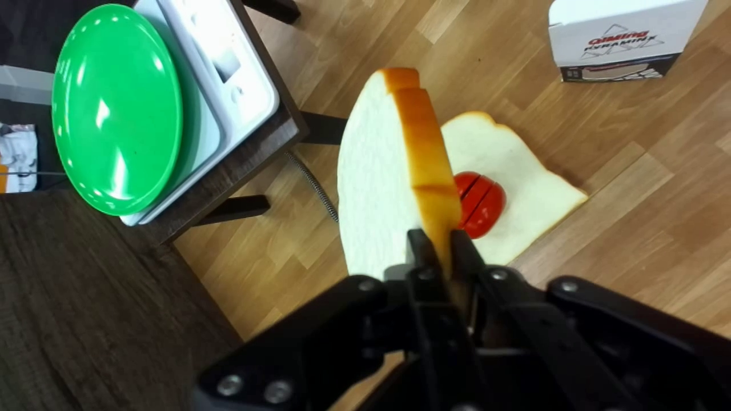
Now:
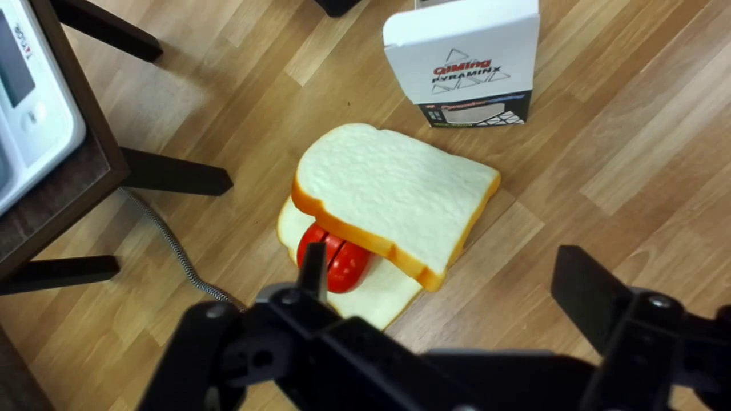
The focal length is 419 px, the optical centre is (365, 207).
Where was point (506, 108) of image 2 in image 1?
[648, 67]
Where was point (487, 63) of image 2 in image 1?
[644, 33]
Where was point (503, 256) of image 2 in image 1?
[628, 204]
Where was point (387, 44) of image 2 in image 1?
[553, 24]
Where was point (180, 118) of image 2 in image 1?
[318, 75]
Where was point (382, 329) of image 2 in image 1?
[507, 264]
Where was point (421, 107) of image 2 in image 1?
[563, 68]
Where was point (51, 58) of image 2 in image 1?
[252, 41]
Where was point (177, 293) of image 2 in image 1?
[320, 227]
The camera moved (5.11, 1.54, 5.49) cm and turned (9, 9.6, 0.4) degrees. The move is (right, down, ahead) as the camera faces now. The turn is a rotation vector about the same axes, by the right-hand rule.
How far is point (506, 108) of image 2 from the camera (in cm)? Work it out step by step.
Match in image 1: (648, 67)
Lens distortion: small
Corrected for the turn = (648, 67) rotated by (-9, -9.6, -0.4) degrees = (547, 145)
Parallax in x = 547 - 506 = 41 px
Pixels from centre = 547 - 365 = 182 px
Depth = (focal length × move right - pixels from centre × move ahead) / parallax = (419 × 5.11 - 182 × 5.49) / 41 = (2141.09 - 999.18) / 41 = 1141.91 / 41 = 27.9 cm
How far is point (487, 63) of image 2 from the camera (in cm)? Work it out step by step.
Match in image 1: (644, 33)
Lens distortion: small
Corrected for the turn = (644, 33) rotated by (-9, -9.6, -0.4) degrees = (541, 116)
Parallax in x = 541 - 487 = 54 px
Pixels from centre = 541 - 365 = 176 px
Depth = (focal length × move right - pixels from centre × move ahead) / parallax = (419 × 5.11 - 176 × 5.49) / 54 = (2141.09 - 966.24) / 54 = 1174.85 / 54 = 21.8 cm
